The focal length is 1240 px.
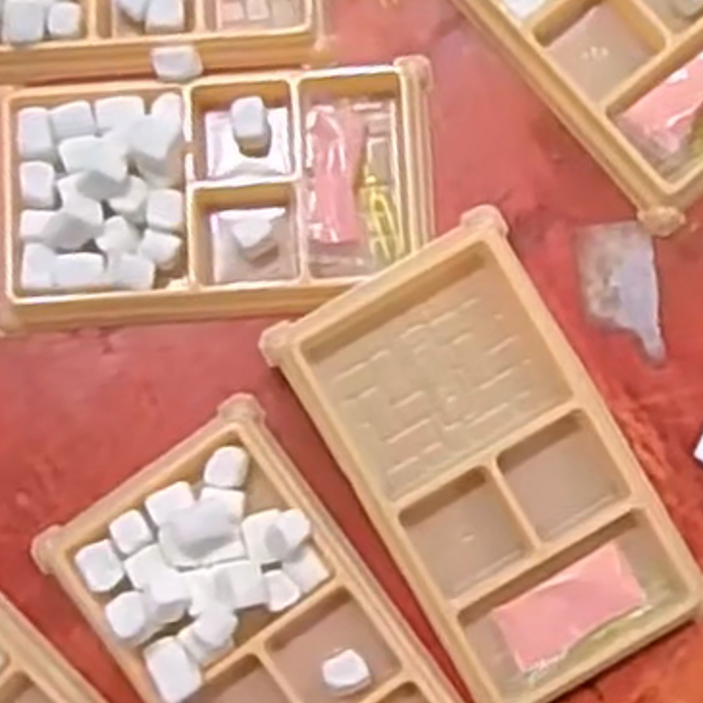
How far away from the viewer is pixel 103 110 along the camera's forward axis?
39.5cm

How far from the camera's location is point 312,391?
14.46 inches

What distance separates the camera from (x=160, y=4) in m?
0.399

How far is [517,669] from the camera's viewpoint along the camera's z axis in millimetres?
361

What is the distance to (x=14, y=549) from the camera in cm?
38.0

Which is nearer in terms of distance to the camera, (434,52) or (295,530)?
(295,530)

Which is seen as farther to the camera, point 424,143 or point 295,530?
point 424,143

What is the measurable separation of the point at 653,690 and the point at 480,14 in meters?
0.215

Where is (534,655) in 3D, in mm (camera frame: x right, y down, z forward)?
(54, 90, 359)

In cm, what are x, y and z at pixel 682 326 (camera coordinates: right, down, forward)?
(10.2, -0.8, 37.9)

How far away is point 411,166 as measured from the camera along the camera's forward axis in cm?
39.6

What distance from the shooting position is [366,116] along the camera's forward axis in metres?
0.396

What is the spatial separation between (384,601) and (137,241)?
0.133 m

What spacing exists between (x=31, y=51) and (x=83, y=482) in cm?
13.5

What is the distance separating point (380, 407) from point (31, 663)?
128 millimetres

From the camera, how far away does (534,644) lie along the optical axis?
1.179 feet

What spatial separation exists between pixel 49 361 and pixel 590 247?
0.564 feet

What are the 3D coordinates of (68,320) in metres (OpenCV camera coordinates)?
(-0.088, -0.009, 0.389)

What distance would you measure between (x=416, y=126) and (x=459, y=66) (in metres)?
0.023

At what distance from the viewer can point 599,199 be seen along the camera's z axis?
0.392 metres
